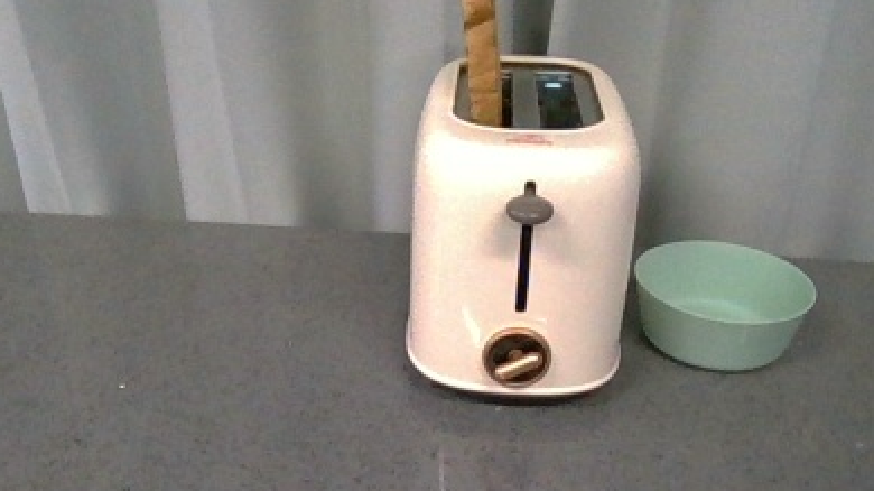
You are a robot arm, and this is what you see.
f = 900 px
Side to side, the width of the toaster is about 0.123 m.
